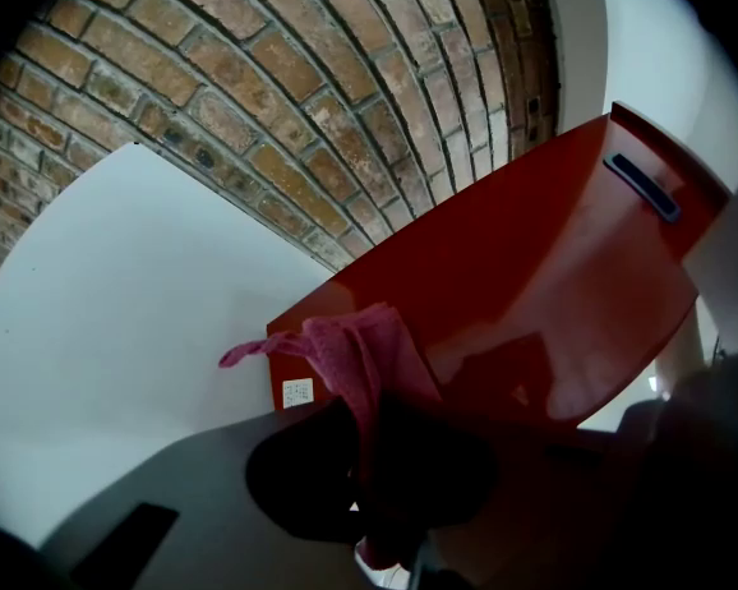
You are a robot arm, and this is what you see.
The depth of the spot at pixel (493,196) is 12.9 centimetres.
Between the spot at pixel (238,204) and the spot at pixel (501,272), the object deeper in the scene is the spot at pixel (238,204).
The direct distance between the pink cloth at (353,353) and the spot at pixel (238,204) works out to 34.5 centimetres.
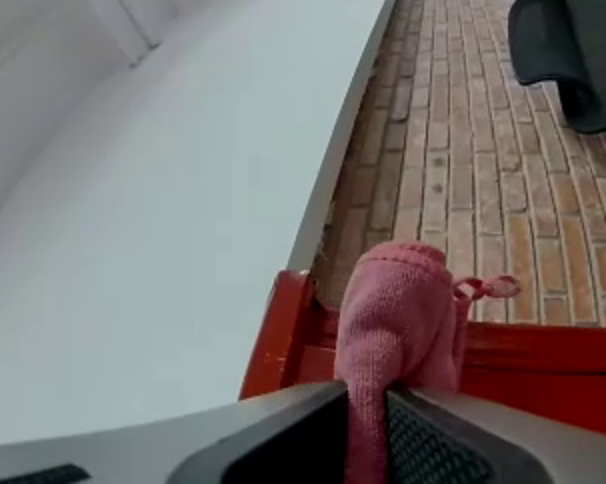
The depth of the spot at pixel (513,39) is 58.3 centimetres.
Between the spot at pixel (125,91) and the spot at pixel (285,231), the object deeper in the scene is the spot at pixel (125,91).
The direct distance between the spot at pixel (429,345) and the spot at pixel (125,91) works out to 176.4 centimetres.
